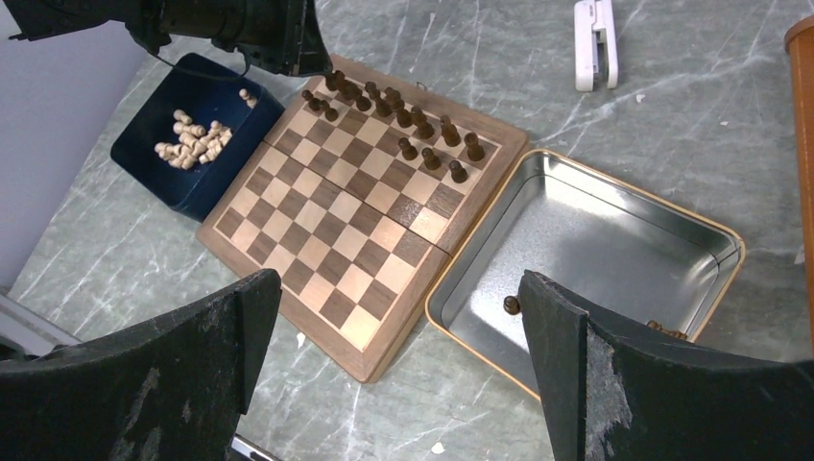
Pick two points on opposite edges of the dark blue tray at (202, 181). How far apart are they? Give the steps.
True span: about 19.8 cm
Edges: (151, 191), (236, 80)
Span in the image = sqrt((236 - 151)^2 + (191 - 80)^2) = 140 px
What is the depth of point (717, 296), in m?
0.30
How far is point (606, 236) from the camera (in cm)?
37.7
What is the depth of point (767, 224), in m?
0.34
